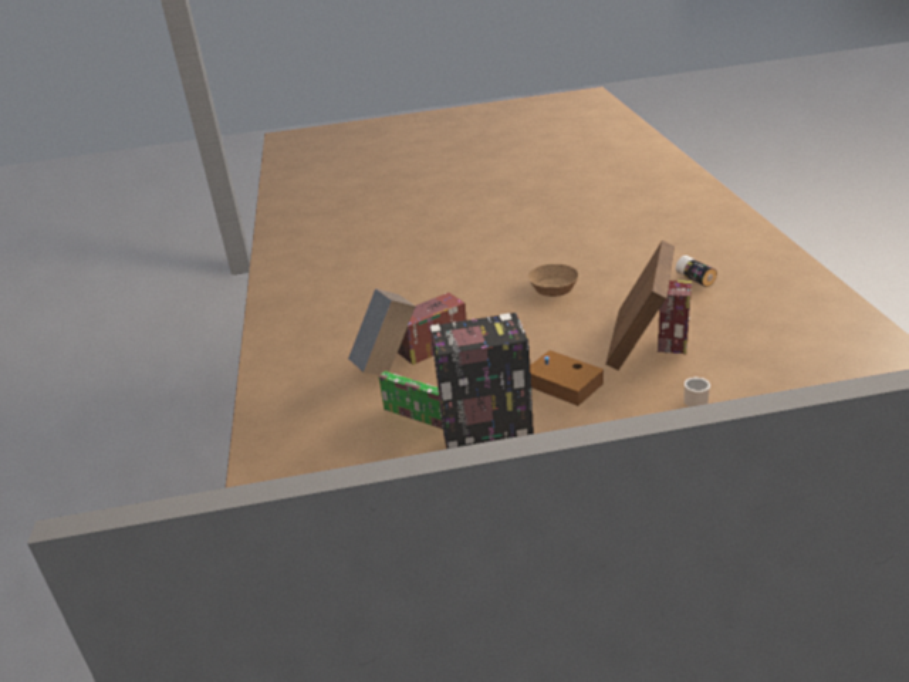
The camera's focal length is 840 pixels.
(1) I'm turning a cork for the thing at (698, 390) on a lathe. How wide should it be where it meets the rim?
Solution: roughly 2.8 centimeters
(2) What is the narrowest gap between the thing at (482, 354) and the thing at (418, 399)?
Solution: roughly 1.3 centimeters
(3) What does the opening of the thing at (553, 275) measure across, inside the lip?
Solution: roughly 8.2 centimeters
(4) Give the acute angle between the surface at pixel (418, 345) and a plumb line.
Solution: roughly 1°
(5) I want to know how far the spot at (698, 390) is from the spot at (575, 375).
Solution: roughly 16.2 centimeters
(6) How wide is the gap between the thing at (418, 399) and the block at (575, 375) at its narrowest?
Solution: roughly 12.9 centimeters
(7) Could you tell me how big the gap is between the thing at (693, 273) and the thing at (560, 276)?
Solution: roughly 16.1 centimeters
